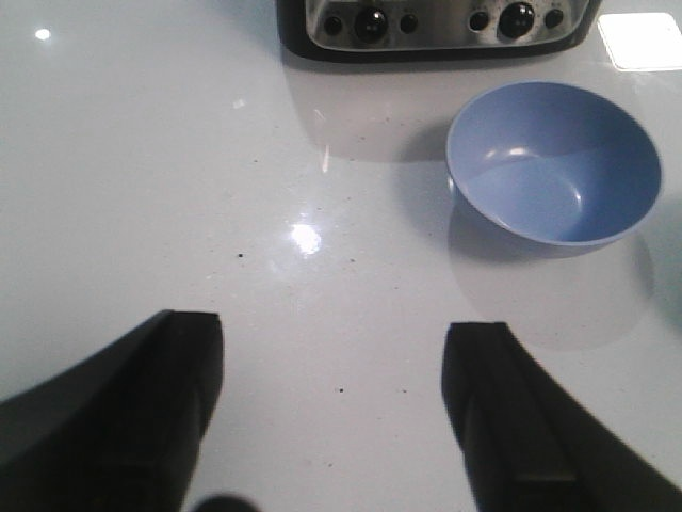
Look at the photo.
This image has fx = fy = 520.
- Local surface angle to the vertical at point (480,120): 20 deg
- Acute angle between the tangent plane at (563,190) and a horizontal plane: 8 deg
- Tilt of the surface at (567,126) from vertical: 26 deg
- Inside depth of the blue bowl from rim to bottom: 5.3 centimetres
